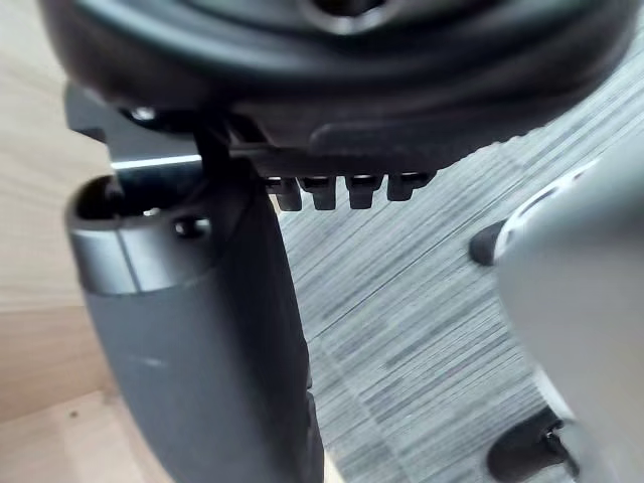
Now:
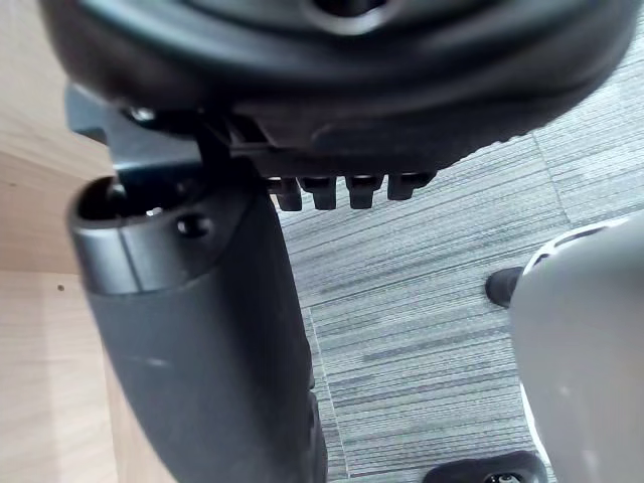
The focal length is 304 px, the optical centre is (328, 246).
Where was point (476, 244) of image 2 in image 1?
[447, 218]
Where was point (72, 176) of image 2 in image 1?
[42, 308]
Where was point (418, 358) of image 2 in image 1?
[435, 345]
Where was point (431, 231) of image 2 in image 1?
[400, 223]
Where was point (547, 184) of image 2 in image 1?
hidden
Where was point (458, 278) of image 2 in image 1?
[441, 255]
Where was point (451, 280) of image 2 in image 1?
[436, 260]
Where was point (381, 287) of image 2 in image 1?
[376, 291]
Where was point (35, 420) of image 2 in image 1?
out of view
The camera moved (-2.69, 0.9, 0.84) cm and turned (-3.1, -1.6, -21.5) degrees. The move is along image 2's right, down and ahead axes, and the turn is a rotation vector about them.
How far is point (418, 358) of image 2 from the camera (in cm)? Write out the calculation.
In image 1: (435, 345)
Lens distortion: small
Corrected for the turn = (435, 345) rotated by (3.1, 1.6, 21.5) degrees = (402, 361)
Disparity in x = 402 - 418 = -16 px
Pixels from centre = 402 - 328 = 74 px
Depth = (focal length * move right - pixels from centre * move ahead) / disparity = (304 * (-2.69) - 74 * 0.84) / (-16) = (-817.76 - 62.16) / (-16) = -879.92 / (-16) = 55.0 cm
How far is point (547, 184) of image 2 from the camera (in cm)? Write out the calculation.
In image 1: hidden, so can't triangulate
Depth by eye ≈ 53.6 cm
